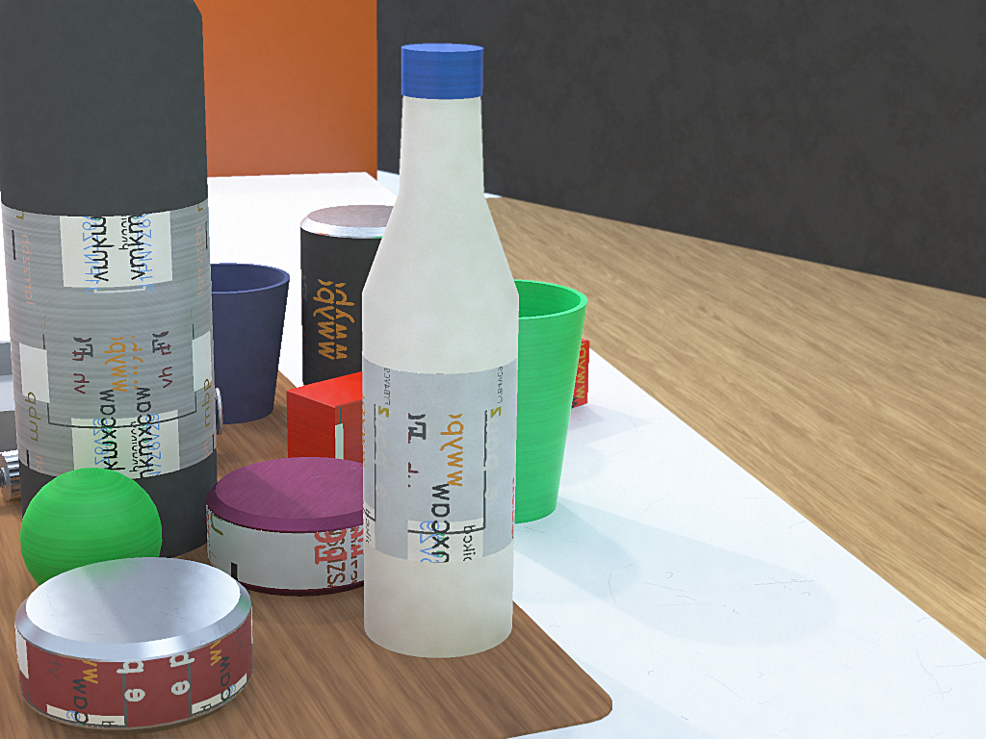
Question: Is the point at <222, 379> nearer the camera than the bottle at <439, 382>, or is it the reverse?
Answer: the bottle at <439, 382>

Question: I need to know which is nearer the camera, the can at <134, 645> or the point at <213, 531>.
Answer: the can at <134, 645>

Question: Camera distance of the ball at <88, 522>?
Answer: 663 millimetres

